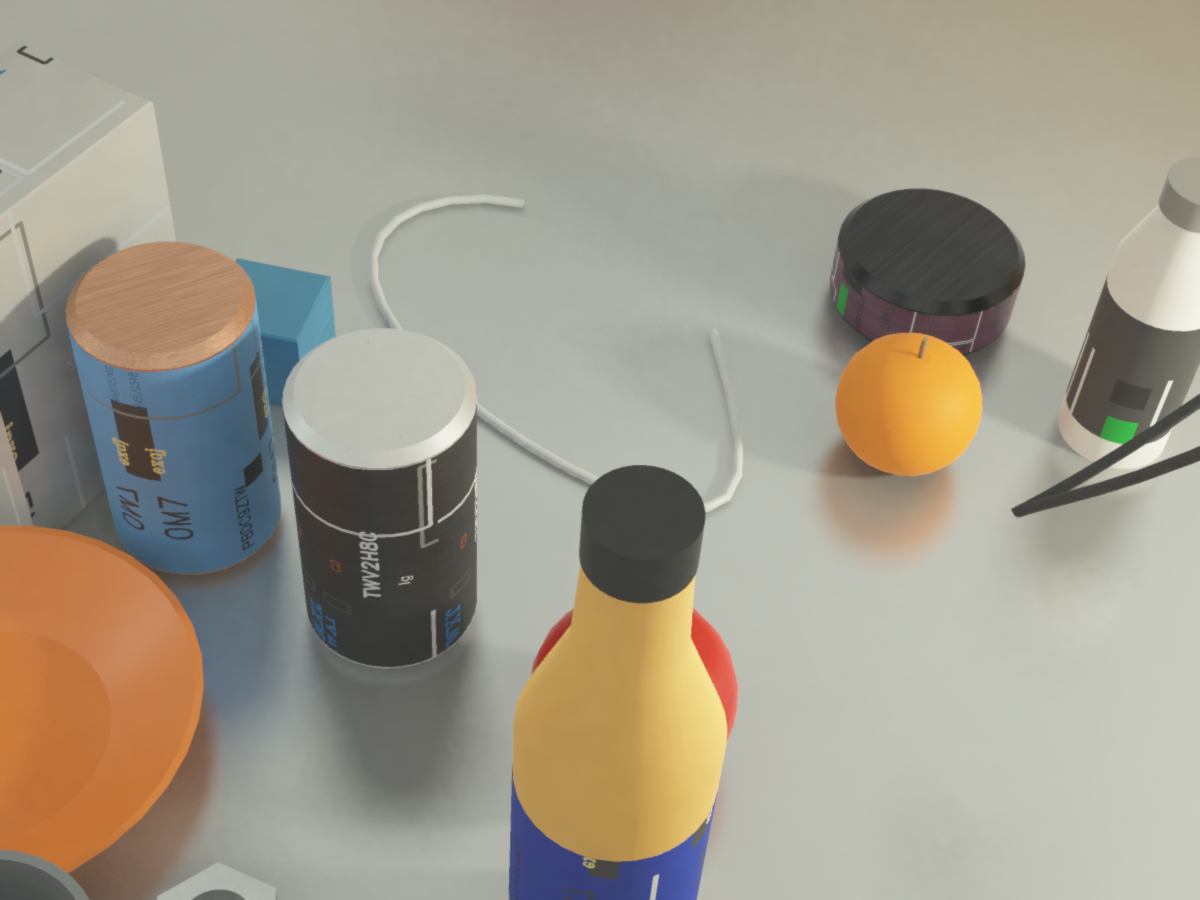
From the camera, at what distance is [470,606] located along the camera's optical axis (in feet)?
2.21

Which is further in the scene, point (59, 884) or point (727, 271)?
point (727, 271)

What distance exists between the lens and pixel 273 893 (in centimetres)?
58.4

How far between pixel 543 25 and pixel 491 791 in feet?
1.56

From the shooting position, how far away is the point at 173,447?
63.6 cm

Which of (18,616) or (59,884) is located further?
(18,616)

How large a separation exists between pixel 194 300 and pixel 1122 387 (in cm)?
37.4

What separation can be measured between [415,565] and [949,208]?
1.095 ft

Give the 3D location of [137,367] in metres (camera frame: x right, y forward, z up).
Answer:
(-0.159, 0.606, 0.028)

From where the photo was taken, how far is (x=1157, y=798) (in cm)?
65.0

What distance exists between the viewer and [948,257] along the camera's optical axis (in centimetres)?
79.3

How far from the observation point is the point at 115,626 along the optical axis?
26.13 inches

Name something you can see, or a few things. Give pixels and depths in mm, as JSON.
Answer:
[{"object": "bottle", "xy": [621, 711], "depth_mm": 460}]

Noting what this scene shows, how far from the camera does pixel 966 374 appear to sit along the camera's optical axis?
2.370 feet

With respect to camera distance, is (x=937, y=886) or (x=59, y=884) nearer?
(x=59, y=884)

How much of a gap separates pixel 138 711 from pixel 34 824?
0.174ft

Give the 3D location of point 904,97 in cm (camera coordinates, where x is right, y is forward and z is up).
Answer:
(16.0, 93.1, 18.5)

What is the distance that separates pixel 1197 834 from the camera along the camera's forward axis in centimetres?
64.1
